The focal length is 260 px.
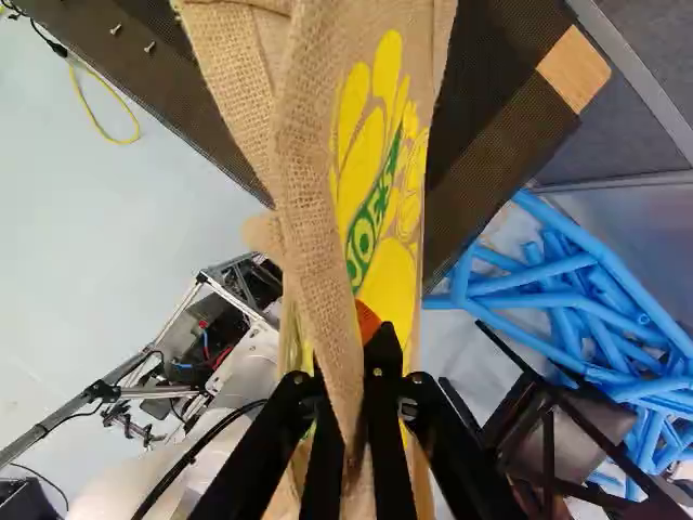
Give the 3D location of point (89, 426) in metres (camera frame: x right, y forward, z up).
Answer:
(-1.422, 1.332, -0.828)

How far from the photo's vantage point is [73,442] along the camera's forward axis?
135.2cm

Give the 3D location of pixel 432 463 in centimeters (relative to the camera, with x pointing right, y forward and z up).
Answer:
(3.2, 10.7, -8.0)

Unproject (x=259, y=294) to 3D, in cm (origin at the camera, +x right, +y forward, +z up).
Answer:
(-29.2, 78.2, -7.0)

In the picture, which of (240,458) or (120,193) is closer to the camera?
(240,458)

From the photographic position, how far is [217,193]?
3.648 feet

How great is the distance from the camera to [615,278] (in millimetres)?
1009

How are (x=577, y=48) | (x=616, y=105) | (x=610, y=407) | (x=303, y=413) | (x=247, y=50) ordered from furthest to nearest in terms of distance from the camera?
(x=610, y=407) > (x=616, y=105) > (x=577, y=48) > (x=303, y=413) > (x=247, y=50)

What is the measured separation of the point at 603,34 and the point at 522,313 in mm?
1089

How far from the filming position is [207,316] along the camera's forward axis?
0.70m

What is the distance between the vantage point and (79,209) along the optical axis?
110.5cm

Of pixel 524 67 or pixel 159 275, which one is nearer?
pixel 524 67

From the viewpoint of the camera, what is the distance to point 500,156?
1.594 ft

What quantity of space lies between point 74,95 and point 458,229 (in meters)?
1.58

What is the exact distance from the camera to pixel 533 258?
107.3 centimetres

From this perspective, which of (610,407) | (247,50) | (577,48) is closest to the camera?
(247,50)

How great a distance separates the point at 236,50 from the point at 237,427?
1.762 feet

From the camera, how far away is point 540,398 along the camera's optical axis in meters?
0.84

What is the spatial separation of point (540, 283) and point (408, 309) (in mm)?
1103

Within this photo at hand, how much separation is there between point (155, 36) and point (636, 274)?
5.351 ft

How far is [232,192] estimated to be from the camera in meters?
1.11

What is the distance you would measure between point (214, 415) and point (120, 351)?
1.19 m

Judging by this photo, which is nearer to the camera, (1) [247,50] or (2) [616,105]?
(1) [247,50]
